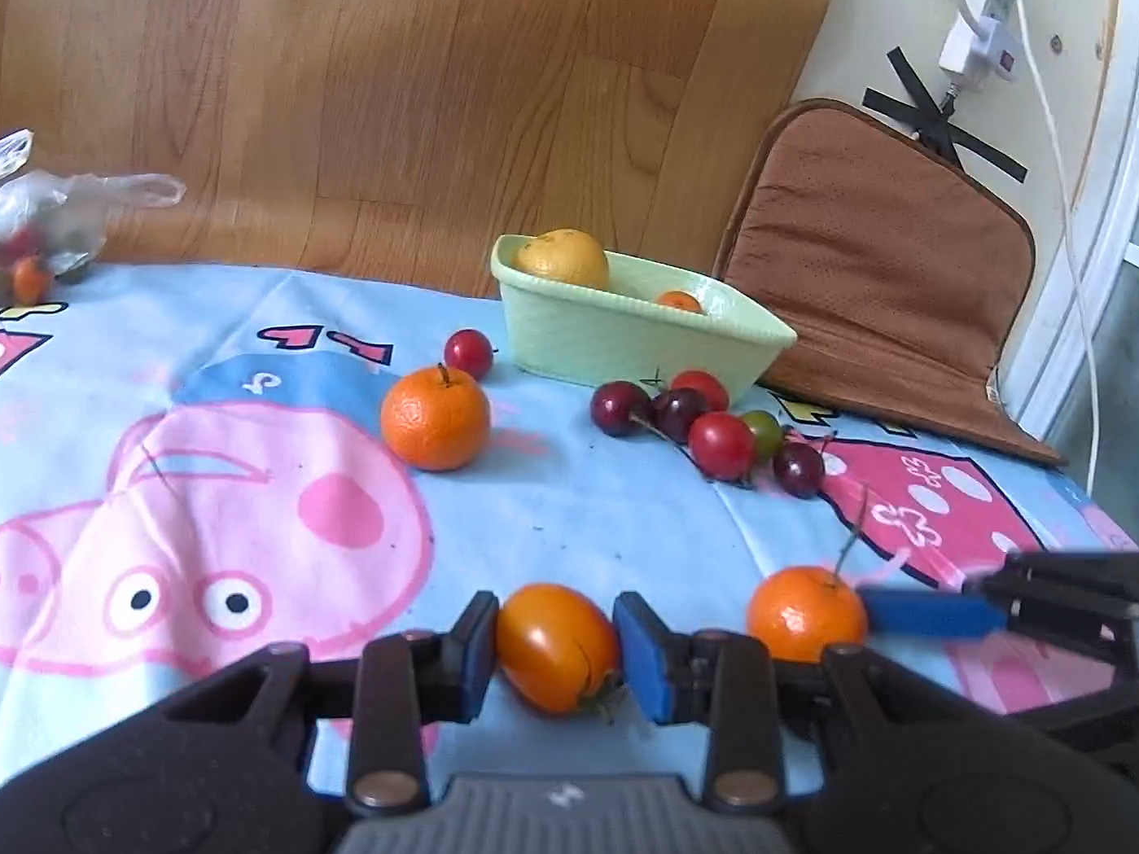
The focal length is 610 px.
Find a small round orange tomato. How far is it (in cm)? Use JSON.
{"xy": [557, 646], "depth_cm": 13.7}
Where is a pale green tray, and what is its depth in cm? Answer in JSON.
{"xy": [575, 334], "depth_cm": 30.2}
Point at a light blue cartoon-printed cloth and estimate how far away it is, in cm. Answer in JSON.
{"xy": [150, 477], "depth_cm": 17.6}
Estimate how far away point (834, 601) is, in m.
0.165
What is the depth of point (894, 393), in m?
0.447
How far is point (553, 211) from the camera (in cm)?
45.5
